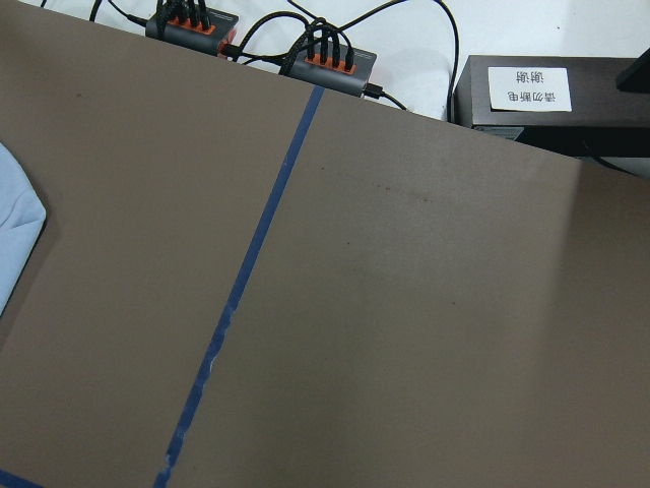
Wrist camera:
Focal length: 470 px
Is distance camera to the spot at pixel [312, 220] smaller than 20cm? No
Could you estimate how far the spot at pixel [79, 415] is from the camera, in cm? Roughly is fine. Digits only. 38
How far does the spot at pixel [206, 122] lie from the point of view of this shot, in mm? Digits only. 438
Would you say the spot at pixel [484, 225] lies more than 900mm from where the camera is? No
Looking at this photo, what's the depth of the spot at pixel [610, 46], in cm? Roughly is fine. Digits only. 56
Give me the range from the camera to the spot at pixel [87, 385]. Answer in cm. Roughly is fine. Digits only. 38
